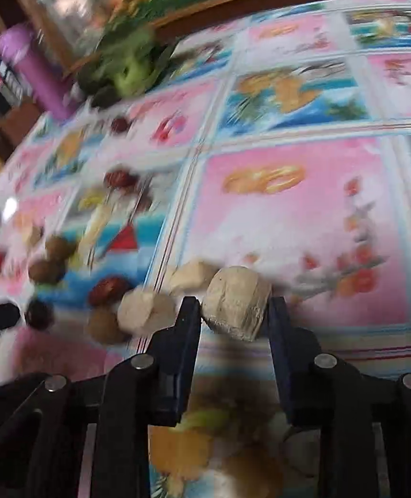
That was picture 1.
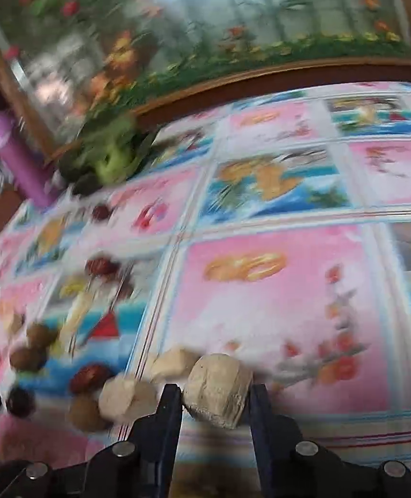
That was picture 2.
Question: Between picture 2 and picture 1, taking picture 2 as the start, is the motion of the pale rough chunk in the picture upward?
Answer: yes

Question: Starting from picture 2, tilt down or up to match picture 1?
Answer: down

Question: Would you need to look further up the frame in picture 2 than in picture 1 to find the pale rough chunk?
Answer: no

